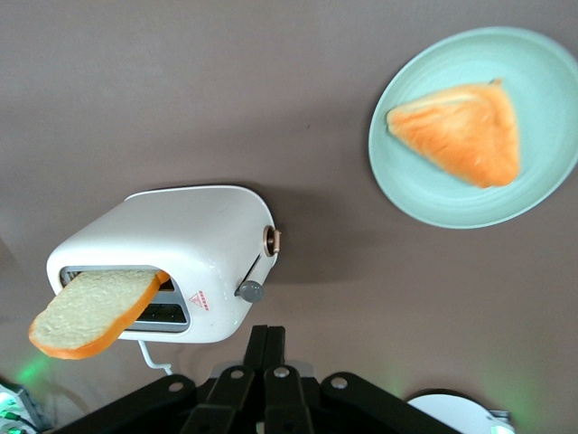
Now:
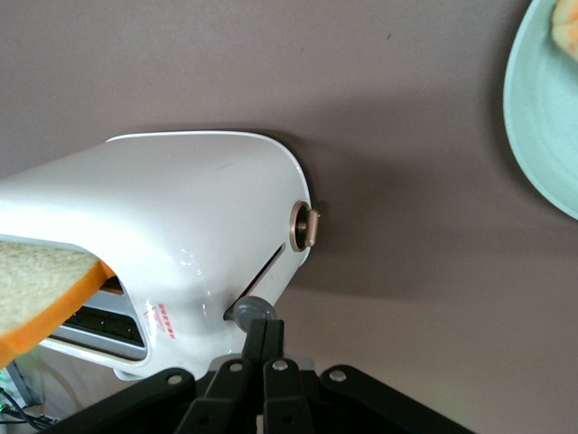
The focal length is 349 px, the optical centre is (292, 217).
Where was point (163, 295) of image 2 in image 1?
[200, 286]
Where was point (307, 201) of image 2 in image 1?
[272, 224]
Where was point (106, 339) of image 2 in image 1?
[158, 323]
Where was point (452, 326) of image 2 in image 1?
[373, 293]
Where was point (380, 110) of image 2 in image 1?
[309, 166]
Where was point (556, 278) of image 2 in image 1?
[424, 253]
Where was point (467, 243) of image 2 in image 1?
[372, 239]
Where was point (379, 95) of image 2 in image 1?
[307, 158]
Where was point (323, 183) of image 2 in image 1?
[281, 212]
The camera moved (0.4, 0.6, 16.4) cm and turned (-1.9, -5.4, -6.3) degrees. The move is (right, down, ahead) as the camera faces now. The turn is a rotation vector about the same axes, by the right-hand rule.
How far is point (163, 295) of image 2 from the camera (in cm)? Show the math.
Match in image 1: (200, 286)
Lens distortion: small
Without the rotation = (200, 286) rotated by (1.9, 5.4, 6.3) degrees = (229, 264)
Shift in x = 229 − 163 = 66 px
Pixels from centre = 229 − 292 = -63 px
Depth = (focal length × move right − pixels from centre × move ahead) / shift = (349 × 0.4 − (-63) × 16.4) / 66 = (139.6 − (-1033.2)) / 66 = 1172.8 / 66 = 17.8 cm
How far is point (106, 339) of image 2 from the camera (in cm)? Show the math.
Match in image 1: (158, 323)
Lens distortion: small
Without the rotation = (158, 323) rotated by (1.9, 5.4, 6.3) degrees = (186, 294)
Shift in x = 186 − 106 = 80 px
Pixels from centre = 186 − 292 = -106 px
Depth = (focal length × move right − pixels from centre × move ahead) / shift = (349 × 0.4 − (-106) × 16.4) / 80 = (139.6 − (-1738.4)) / 80 = 1878 / 80 = 23.5 cm
